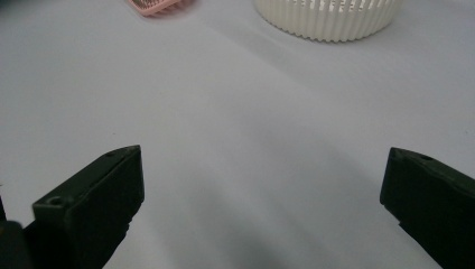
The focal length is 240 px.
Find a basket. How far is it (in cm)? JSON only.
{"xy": [329, 18], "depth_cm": 20.5}
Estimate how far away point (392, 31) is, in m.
0.226
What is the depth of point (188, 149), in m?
0.174
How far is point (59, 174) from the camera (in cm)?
17.4
